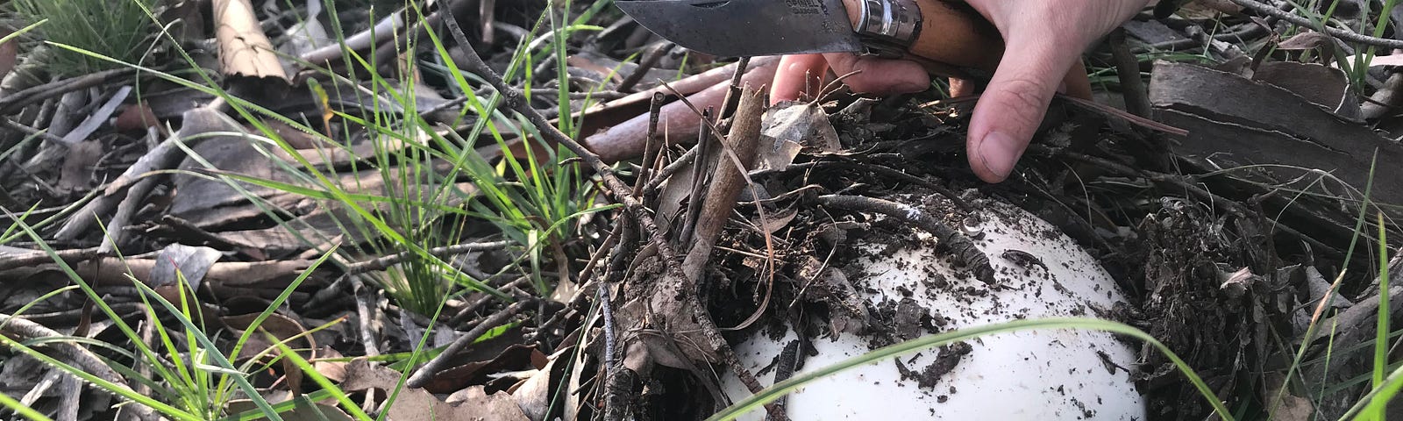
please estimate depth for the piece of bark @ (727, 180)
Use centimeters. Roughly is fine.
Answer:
30 cm
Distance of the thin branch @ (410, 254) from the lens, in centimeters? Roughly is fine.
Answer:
40 cm
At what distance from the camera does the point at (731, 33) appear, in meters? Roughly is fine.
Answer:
0.34 m
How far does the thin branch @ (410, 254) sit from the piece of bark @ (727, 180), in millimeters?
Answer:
146 mm
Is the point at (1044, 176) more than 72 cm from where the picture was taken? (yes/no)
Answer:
no
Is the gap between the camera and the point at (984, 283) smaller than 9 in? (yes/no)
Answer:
no
